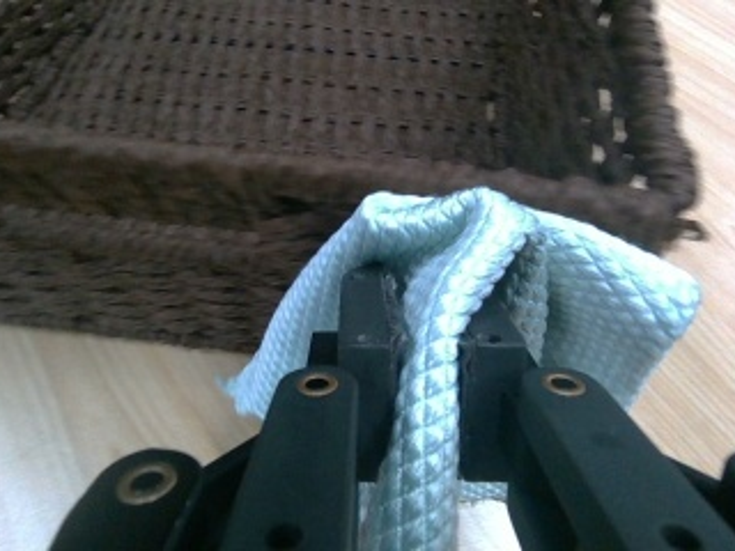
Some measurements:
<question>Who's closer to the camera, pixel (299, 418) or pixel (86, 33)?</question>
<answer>Pixel (299, 418).</answer>
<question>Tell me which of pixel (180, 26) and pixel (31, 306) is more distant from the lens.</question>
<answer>Pixel (180, 26).</answer>
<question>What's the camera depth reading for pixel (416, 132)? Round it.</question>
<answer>0.26 metres.</answer>
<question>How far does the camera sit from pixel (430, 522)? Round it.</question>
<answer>0.07 metres.</answer>
